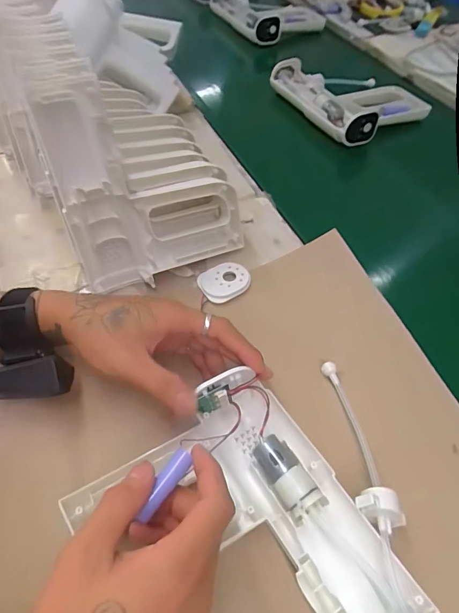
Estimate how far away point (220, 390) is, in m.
0.334
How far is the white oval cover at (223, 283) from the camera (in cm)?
45.7
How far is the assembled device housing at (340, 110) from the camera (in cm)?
67.2
